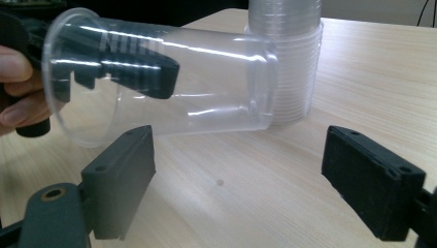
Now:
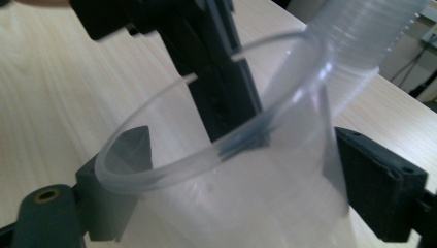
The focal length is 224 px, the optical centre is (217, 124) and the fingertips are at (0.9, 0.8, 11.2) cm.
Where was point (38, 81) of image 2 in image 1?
[79, 154]
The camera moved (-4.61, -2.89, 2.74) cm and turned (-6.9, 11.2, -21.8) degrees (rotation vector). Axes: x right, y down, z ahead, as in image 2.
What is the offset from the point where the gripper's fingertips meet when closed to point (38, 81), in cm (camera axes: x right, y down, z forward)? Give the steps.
Match in image 1: (79, 154)
Lens distortion: small
Without the rotation = (79, 154) rotated by (6.9, -11.2, 21.8) degrees = (13, 59)
Parallax in x = 13 - 38 = -25 px
Pixels from centre = 13 - 217 = -204 px
Depth = (focal length · move right - pixels from centre · move ahead) / parallax = (224 · (-4.61) - (-204) · 2.74) / (-25) = (-1032.64 - (-558.96)) / (-25) = -473.68 / (-25) = 18.9 cm
Right of the camera ≈ -15.3 cm
Down from the camera ≈ -3.7 cm
Offset = (right, down, depth) - fingertips = (-15.3, -3.7, 18.9) - (0.9, 0.8, 11.2) = (-16.2, -4.5, 7.7) cm
Is that point where the fingertips would close? no
